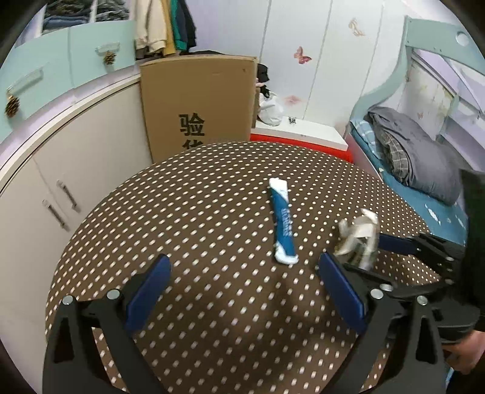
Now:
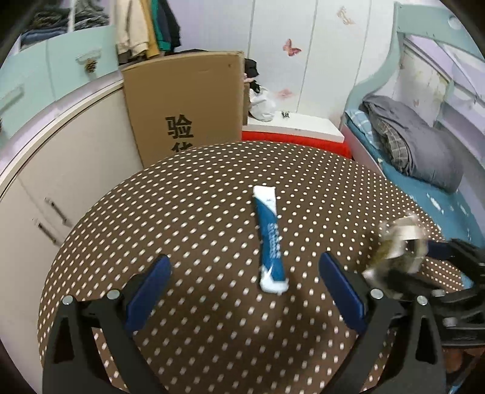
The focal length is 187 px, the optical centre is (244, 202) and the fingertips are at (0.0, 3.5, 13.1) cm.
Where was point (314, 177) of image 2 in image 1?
[318, 180]
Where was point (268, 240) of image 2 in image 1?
[282, 222]
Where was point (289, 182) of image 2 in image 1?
[295, 183]
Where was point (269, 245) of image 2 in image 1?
[282, 226]
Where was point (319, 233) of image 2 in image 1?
[320, 228]
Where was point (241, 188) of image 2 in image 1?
[248, 189]
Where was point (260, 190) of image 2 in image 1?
[275, 182]
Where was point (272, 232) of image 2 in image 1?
[285, 216]
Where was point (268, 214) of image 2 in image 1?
[281, 202]
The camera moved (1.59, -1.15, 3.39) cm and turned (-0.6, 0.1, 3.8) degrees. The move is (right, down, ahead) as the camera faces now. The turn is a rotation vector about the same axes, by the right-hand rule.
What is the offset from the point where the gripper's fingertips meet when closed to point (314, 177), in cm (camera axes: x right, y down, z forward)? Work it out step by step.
In image 1: (318, 180)
Lens distortion: small
Without the rotation = (318, 180) rotated by (0.6, -0.1, -3.8) degrees = (316, 173)
Disparity in y = 173 - 177 = -4 px, too small to triangulate
Depth ≈ 23.7 cm
Right of the camera ≈ 9.5 cm
Down from the camera ≈ -3.4 cm
Offset = (right, down, depth) - fingertips = (9.5, -3.4, 23.7) - (0.0, 3.5, 13.1) = (9.5, -6.9, 10.6) cm
If I closed now, would that point be between the fingertips? no
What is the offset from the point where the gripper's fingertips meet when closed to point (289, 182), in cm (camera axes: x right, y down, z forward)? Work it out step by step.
In image 1: (295, 183)
Lens distortion: small
Without the rotation = (295, 183) rotated by (0.6, -0.1, -3.8) degrees = (293, 178)
Disparity in x = 293 - 289 = 4 px, too small to triangulate
Depth ≈ 22.6 cm
Right of the camera ≈ 5.6 cm
Down from the camera ≈ -2.4 cm
Offset = (right, down, depth) - fingertips = (5.6, -2.4, 22.6) - (0.0, 3.5, 13.1) = (5.6, -5.9, 9.5) cm
If I closed now, would that point be between the fingertips? no
